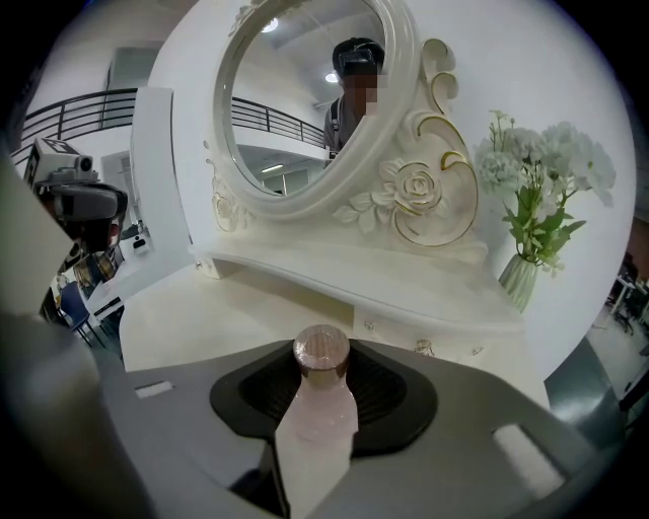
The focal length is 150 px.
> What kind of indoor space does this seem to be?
A large white room with a railed upper level
> Compare the surface at 381,175 with the small container @ 321,352: which one is closer to the camera? Answer in JSON.
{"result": "small container @ 321,352"}
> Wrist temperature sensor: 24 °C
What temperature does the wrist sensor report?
24 °C
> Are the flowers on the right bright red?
No, they are white and pale green.
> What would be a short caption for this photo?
Gripper at a white dressing table
